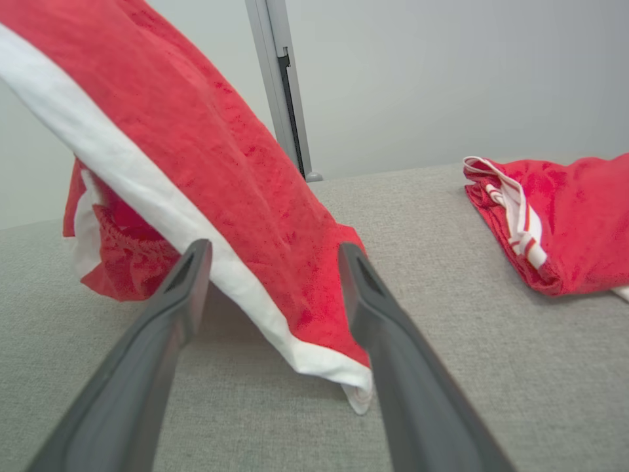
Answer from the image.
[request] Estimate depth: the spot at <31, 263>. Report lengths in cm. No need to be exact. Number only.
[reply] 37
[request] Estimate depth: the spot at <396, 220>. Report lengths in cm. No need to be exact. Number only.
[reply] 33
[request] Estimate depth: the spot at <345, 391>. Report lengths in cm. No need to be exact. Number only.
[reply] 19
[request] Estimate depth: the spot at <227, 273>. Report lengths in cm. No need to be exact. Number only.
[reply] 14
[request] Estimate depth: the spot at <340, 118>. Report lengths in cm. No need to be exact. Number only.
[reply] 67
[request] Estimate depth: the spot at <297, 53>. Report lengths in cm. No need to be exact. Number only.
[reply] 60
